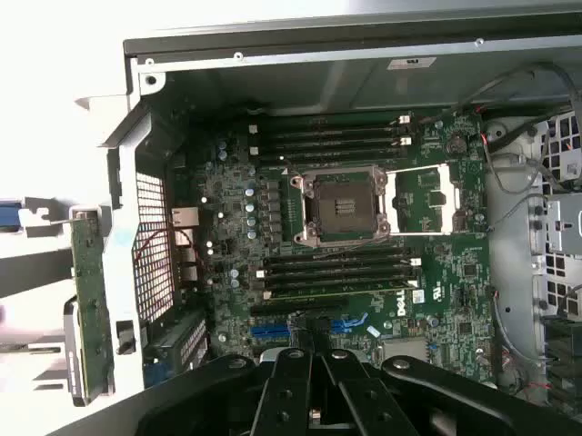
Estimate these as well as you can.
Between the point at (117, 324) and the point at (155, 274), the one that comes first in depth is the point at (117, 324).
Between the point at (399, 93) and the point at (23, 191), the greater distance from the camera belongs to the point at (23, 191).
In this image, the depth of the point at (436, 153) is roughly 13.9 in.
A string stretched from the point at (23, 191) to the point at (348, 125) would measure 13.3 in.
